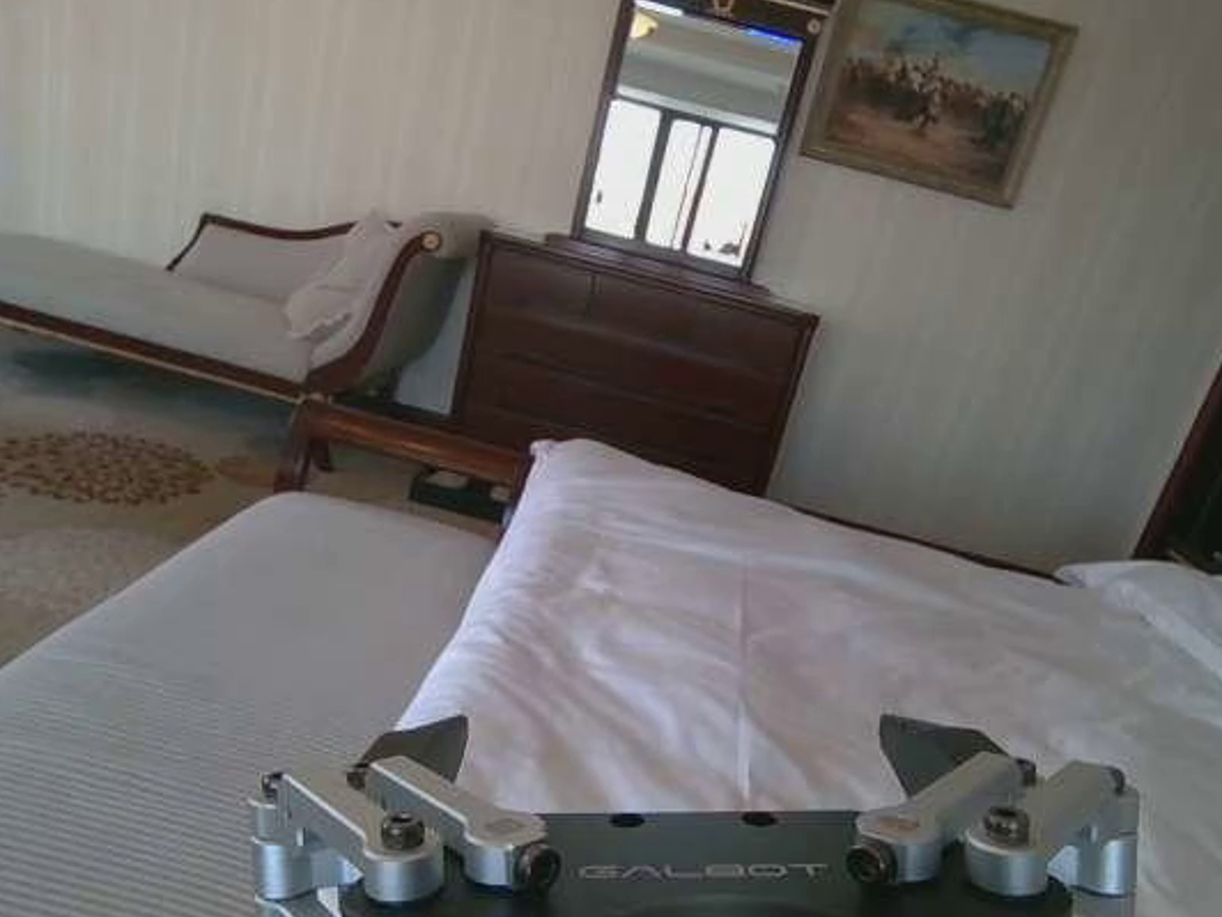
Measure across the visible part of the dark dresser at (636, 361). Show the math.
Actual span ≈ 112.6 cm
Edges: (470, 330), (793, 390)
Span in pixels = sqrt((793 - 470)^2 + (390 - 330)^2) = 329 px
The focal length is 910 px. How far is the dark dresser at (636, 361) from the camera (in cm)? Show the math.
Depth = focal length * actual span / span in pixels = 910 * 112.6 / 329 = 311.4 cm
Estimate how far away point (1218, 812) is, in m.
0.962
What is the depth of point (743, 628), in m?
1.109
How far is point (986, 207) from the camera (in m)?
3.290
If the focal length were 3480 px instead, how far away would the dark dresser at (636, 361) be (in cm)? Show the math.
Depth = focal length * actual span / span in pixels = 3480 * 112.6 / 329 = 1191.0 cm
